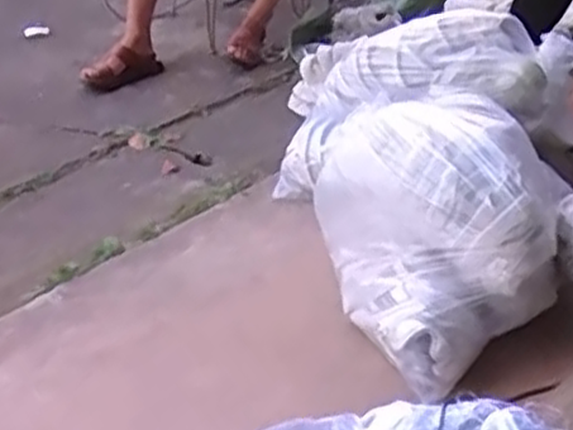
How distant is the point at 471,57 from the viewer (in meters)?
1.54

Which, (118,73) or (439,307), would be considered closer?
(439,307)

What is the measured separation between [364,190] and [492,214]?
0.812ft

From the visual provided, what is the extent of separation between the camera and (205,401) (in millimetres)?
1163

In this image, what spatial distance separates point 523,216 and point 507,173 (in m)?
0.08

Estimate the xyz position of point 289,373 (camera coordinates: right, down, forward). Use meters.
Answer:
(0.004, 0.236, 1.242)

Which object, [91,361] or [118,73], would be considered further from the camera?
[118,73]

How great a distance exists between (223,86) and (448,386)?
150.1 centimetres

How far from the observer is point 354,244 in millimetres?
1378

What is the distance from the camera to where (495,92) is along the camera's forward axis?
1489 mm

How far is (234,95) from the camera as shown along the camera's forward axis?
7.981 ft

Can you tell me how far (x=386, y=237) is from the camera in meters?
1.29

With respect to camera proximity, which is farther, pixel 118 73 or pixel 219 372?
pixel 118 73

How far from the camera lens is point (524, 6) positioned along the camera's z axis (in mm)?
1921

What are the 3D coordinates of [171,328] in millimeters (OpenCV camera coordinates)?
(-184, 181, 1325)

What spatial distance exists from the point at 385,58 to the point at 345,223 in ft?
1.38

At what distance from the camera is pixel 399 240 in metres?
1.26

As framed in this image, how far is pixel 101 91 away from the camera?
248.0 centimetres

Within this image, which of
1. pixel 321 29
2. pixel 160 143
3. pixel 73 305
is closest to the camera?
pixel 73 305

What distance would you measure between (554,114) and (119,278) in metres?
0.84

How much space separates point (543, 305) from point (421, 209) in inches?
9.30

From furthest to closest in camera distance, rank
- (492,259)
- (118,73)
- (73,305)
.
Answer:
(118,73) → (73,305) → (492,259)

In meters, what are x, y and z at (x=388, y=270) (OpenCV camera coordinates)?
(0.153, 0.082, 1.259)
